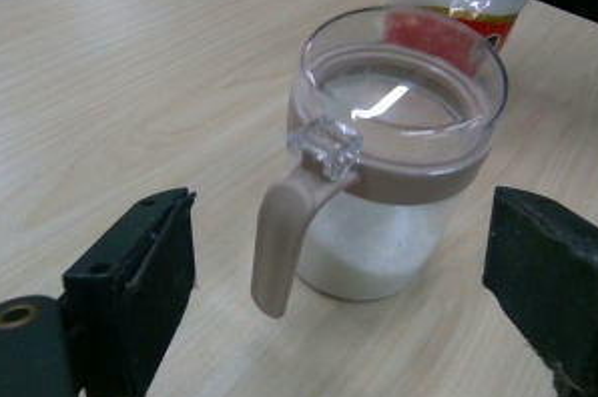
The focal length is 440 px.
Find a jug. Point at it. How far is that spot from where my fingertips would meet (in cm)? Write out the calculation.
Where the fingertips would meet: at (344, 211), depth ≈ 11.4 cm
Jug: at (400, 91), depth ≈ 18.4 cm
Ahead = object depth - fingertip depth = 18.4 - 11.4 = 7.0 cm
Right of the fingertips ≈ 3.0 cm
Down from the fingertips ≈ -4.6 cm
Straight-line distance = sqrt(ahead^2 + right^2 + down^2) = sqrt(7.0^2 + 3.0^2 + (-4.6)^2) = 8.9 cm
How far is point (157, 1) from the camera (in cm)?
38.2
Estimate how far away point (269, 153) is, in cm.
27.2
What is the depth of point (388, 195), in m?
0.151
